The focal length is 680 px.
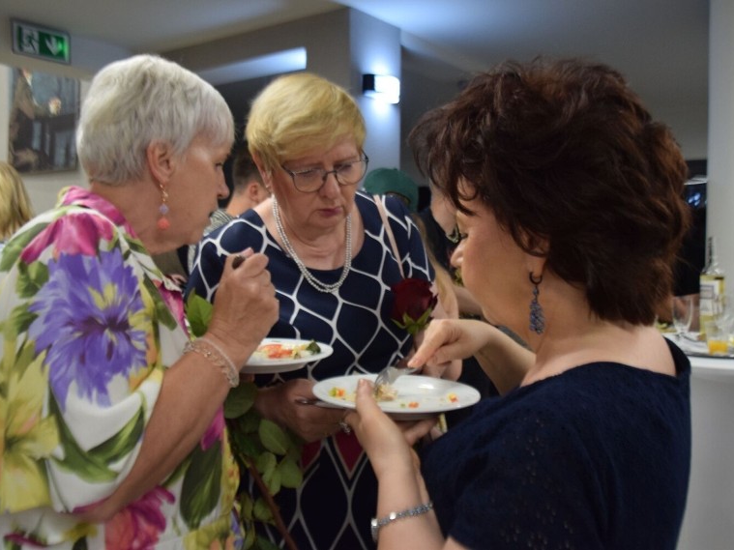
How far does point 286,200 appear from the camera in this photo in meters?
1.53

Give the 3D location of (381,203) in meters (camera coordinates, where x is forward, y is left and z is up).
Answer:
(1.69, -0.04, 0.18)

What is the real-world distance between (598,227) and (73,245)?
65 centimetres

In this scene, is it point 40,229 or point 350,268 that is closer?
point 40,229

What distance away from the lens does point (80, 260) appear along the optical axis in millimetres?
862

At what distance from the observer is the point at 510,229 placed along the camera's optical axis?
2.81 ft

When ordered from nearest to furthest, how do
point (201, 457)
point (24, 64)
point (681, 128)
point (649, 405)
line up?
point (649, 405) → point (201, 457) → point (24, 64) → point (681, 128)

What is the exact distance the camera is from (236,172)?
3376 mm

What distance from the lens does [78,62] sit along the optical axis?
601cm

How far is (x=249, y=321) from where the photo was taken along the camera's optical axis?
1029mm

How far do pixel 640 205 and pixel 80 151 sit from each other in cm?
80

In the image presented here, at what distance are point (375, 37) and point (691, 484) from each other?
14.5ft

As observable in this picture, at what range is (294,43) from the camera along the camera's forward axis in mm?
5829

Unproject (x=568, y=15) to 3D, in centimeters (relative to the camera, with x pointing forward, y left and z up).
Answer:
(570, -168, 217)

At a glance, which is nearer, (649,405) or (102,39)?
(649,405)

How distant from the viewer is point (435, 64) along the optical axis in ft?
23.4

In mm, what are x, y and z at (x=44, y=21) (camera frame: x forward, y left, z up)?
(5646, 2641, 2079)

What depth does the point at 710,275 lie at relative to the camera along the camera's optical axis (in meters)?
3.01

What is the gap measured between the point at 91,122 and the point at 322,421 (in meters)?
0.67

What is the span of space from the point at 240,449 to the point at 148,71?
693mm

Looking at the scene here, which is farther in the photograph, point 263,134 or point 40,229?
point 263,134

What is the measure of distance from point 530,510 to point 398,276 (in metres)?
0.94

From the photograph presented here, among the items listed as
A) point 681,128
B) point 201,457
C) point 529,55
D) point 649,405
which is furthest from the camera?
point 681,128
